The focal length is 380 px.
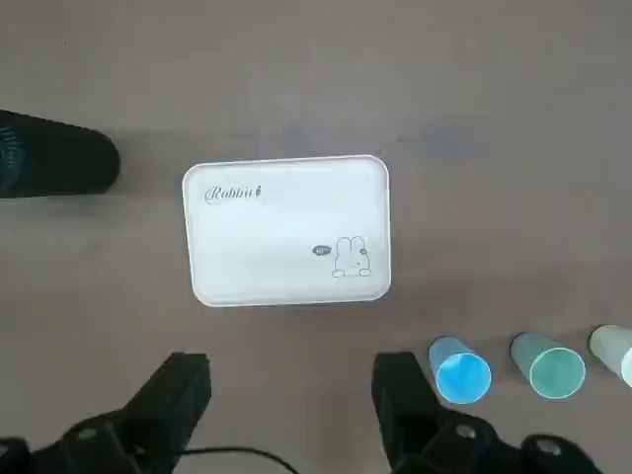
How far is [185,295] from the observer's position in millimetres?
607

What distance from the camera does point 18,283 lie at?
60.9cm

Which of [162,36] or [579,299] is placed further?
[579,299]

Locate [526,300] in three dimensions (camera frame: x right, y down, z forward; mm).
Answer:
(327, 94, 597)

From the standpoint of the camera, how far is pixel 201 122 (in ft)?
1.851

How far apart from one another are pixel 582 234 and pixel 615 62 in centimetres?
24.8

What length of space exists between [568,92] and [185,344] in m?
0.697

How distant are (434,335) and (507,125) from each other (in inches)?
13.26

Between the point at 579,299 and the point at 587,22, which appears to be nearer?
the point at 587,22

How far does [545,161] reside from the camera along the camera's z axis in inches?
22.16

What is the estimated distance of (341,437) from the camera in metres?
0.641

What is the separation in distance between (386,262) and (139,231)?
0.386 metres

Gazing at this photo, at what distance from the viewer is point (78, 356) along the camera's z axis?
0.626m

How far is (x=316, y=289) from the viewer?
23.63 inches

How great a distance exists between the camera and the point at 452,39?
53.9cm

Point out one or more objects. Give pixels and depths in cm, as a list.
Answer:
- white tray (287, 230): 58.7 cm
- blue cup (461, 373): 54.7 cm
- green cup (550, 366): 56.0 cm

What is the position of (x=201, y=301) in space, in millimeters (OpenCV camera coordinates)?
(-186, 96, 606)
